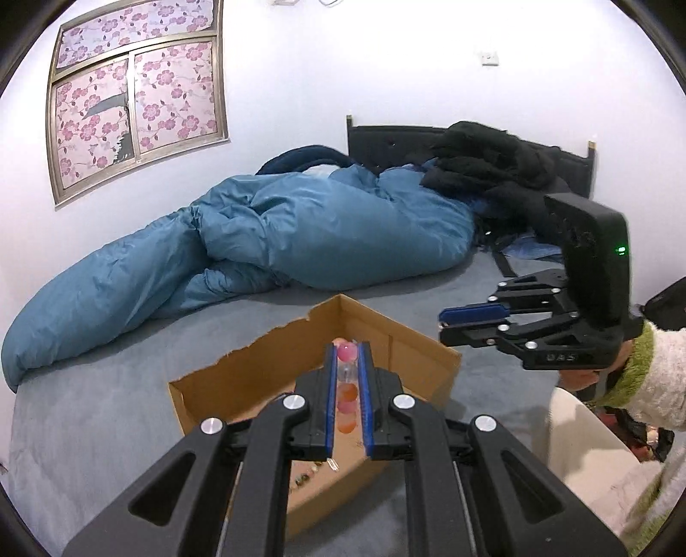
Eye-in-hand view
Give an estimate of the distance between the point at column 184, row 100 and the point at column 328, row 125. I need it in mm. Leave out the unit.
1124
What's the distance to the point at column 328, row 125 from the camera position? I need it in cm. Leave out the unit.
166.5
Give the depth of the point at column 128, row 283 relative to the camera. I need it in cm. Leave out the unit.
47.4
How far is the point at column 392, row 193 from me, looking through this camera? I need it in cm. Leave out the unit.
93.0
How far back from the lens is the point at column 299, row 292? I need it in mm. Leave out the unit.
668
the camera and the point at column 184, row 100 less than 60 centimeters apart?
no
